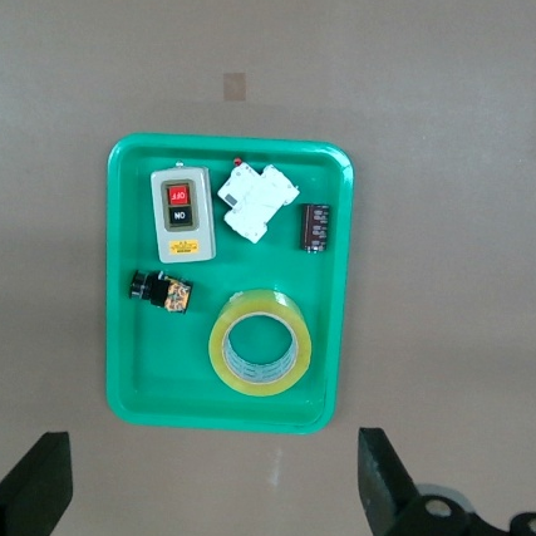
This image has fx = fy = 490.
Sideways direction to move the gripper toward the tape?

right

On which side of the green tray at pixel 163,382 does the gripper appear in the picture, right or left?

right

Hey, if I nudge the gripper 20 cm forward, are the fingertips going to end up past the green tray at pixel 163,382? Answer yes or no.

No

